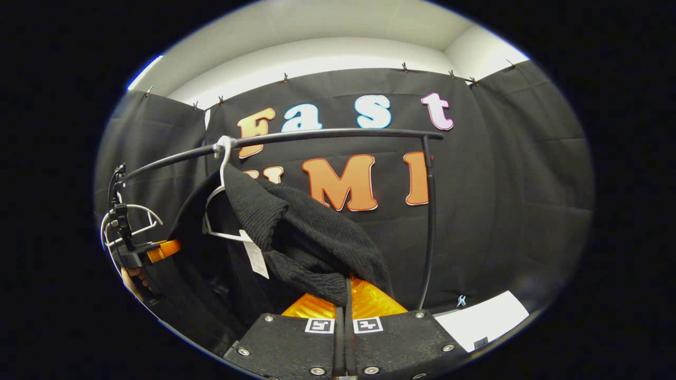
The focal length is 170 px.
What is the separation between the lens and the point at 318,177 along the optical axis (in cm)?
90.5

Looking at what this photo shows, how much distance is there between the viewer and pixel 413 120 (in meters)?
0.871

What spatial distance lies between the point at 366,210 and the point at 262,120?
925 millimetres

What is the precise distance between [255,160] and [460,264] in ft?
5.424

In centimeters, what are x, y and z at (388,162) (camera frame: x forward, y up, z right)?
(89.4, 19.8, 27.7)

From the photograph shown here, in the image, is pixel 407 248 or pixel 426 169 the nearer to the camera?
pixel 426 169

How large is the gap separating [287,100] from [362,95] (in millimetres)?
490

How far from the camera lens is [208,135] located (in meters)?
0.904

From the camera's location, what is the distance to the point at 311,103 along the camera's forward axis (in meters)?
0.910

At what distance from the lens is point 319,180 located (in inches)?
35.67

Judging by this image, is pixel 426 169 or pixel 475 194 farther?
pixel 475 194

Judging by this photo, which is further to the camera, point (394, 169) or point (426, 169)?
point (394, 169)

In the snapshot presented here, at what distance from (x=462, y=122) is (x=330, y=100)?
918 millimetres

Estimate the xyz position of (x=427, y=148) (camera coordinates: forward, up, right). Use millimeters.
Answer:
(348, 123, 210)

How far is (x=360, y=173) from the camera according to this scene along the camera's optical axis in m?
0.898

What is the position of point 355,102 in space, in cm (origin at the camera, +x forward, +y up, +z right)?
(89.0, 63.9, 9.7)

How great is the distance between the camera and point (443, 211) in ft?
2.914

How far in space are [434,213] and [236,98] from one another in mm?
1475

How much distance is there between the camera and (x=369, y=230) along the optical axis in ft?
3.047

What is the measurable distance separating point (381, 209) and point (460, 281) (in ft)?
3.372

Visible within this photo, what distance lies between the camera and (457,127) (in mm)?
835
